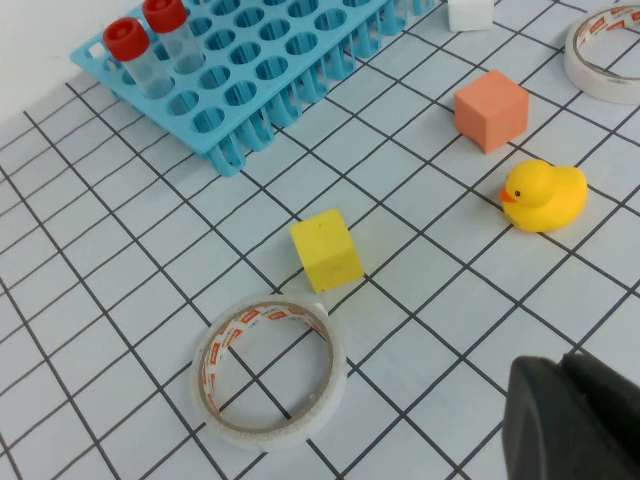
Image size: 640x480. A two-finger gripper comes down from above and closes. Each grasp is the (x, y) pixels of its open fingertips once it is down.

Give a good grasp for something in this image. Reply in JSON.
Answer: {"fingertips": [[289, 277], [369, 245]]}

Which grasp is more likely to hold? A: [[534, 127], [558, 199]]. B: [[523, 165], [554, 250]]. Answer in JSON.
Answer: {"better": "B", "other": "finger_hits_object"}

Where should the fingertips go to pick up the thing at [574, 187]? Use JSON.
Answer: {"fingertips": [[543, 153], [552, 251]]}

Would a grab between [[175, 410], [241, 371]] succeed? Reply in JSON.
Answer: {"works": true}

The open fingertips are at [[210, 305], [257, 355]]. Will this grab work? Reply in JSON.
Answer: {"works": true}

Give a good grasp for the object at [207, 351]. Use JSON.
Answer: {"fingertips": [[189, 429], [236, 396]]}

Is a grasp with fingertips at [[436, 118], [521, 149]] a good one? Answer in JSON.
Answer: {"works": true}

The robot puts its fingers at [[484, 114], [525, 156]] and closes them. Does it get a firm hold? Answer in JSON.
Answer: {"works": false, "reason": "finger_hits_object"}

